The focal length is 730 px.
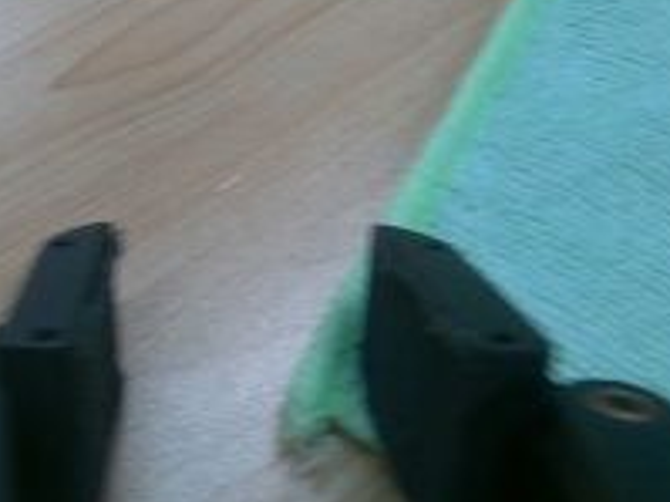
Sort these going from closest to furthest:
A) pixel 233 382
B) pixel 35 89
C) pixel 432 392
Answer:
1. pixel 432 392
2. pixel 233 382
3. pixel 35 89

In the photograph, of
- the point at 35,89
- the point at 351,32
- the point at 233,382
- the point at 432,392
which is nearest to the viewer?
the point at 432,392

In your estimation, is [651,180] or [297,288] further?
[651,180]

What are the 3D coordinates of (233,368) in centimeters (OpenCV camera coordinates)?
(-1.5, 1.8, 10.9)

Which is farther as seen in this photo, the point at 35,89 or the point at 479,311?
the point at 35,89

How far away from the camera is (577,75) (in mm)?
156

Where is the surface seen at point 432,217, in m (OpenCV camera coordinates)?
(0.015, -0.005, 0.127)

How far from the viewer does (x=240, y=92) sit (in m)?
0.139

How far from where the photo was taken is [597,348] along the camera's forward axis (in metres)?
0.112

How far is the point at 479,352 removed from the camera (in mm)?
74

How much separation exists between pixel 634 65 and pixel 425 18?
0.042 m

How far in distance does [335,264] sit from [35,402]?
0.062 metres

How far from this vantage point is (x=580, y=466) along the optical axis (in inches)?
2.70

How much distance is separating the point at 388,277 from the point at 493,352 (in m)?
0.020

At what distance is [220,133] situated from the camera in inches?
5.23

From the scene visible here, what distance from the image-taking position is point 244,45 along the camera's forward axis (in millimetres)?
146

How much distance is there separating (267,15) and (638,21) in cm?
7.7

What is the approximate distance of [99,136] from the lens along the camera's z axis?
0.127m

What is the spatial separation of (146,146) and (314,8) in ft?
0.165

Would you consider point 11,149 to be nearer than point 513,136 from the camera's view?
Yes

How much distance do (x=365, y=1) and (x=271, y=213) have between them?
0.059m

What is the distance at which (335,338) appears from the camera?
11.5 centimetres

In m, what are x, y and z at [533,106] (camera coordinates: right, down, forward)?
(0.036, -0.027, 0.150)
